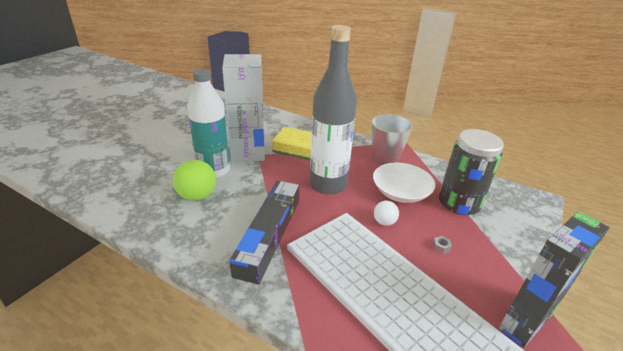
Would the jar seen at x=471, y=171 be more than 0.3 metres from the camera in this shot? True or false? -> true
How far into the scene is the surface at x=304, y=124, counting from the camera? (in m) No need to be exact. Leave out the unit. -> 0.98
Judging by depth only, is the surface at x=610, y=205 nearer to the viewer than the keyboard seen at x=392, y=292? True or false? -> false
